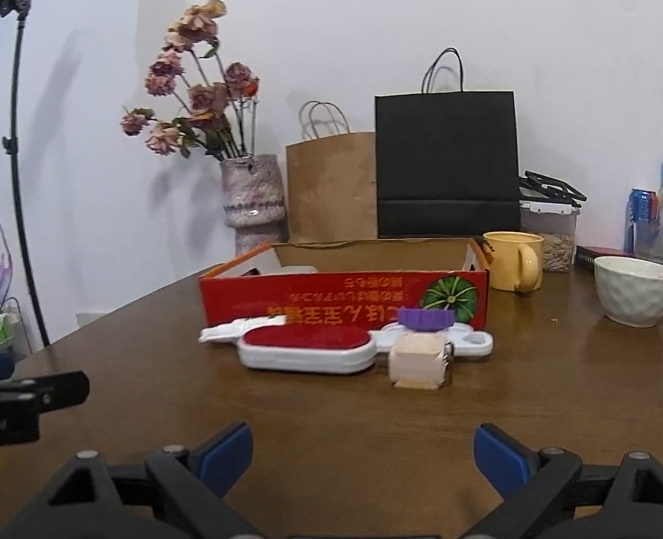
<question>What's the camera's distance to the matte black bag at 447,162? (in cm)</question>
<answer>66.0</answer>
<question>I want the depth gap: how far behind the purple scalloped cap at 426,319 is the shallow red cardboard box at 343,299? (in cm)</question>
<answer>6.0</answer>
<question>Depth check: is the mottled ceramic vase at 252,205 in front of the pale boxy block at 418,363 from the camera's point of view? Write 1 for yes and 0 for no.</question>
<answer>0</answer>
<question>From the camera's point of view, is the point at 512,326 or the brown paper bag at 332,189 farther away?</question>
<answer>brown paper bag at 332,189</answer>
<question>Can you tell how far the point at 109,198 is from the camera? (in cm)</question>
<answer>110.9</answer>
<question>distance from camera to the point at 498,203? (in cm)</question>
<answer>64.0</answer>
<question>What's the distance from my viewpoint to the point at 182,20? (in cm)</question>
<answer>54.3</answer>
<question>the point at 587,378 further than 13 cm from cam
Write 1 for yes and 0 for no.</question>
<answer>1</answer>
